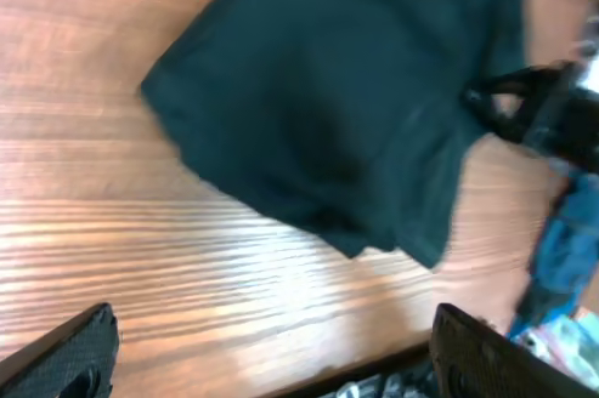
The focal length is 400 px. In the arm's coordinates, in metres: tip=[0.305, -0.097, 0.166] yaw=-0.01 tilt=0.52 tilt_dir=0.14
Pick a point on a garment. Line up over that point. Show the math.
Garment: pixel (338, 97)
Spot straight below the gripper: (132, 140)
Offset right in the image ~ 0.153 m
Offset up in the image ~ 0.016 m
Image right, in the arm's axes = (cos(yaw), sin(yaw)) = (cos(-0.01), sin(-0.01)) = (1.000, -0.010)
Image up, in the arm's axes = (-sin(yaw), cos(yaw)) = (0.010, 1.000)
Move = offset right * image right + offset up * image up = 0.153 * (1.000, -0.010) + 0.016 * (0.010, 1.000) = (0.153, 0.014) m
Target = tip + move = (0.305, -0.097) + (0.153, 0.014) = (0.458, -0.083) m
Length of the move = sqrt(0.153**2 + 0.014**2) = 0.154 m
Lined up already (within 0.02 m)? 0.154 >= 0.02, so no
